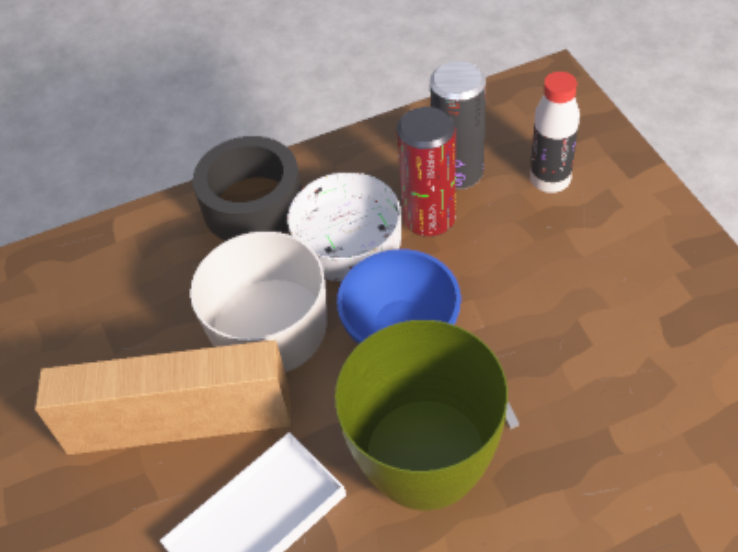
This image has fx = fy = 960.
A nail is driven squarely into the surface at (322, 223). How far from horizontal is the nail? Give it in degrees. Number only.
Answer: 90
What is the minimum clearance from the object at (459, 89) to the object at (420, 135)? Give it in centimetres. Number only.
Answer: 1.5
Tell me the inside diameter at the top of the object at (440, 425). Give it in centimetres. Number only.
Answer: 12.8
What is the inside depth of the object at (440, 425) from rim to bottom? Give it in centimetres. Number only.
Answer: 10.2
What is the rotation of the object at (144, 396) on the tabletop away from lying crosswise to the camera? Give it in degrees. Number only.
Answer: 5
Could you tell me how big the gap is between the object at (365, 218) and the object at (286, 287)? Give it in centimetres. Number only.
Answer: 1.3
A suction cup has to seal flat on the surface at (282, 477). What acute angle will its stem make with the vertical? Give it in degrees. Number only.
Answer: 0
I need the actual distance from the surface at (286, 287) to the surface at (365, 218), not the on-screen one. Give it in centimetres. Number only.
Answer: 11.2
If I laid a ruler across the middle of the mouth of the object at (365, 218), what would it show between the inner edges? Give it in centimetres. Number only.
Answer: 10.6
